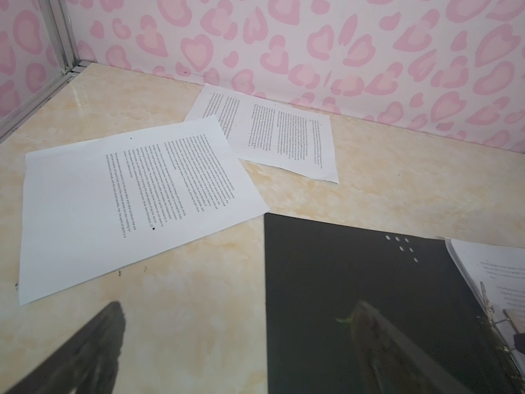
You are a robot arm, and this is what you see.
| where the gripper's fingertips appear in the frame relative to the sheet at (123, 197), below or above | Below. |
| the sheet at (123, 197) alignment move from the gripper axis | Left by 14.9 cm and down by 7.9 cm. |
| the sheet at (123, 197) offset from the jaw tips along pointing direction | 22.0 cm. |
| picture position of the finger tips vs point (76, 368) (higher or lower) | Higher. |
